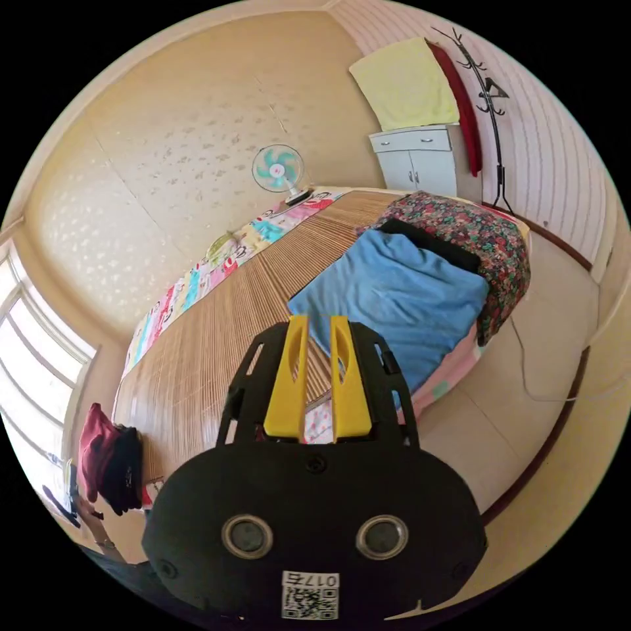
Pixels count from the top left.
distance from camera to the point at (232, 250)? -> About 134.7 centimeters from the camera.
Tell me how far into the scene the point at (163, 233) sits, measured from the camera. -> Approximately 138.2 centimeters.
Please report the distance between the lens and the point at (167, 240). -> Looks like 144.5 centimeters.
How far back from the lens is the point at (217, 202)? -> Roughly 143.6 centimeters from the viewpoint.
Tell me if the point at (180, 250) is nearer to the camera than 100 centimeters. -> nope
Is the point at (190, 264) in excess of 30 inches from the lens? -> yep
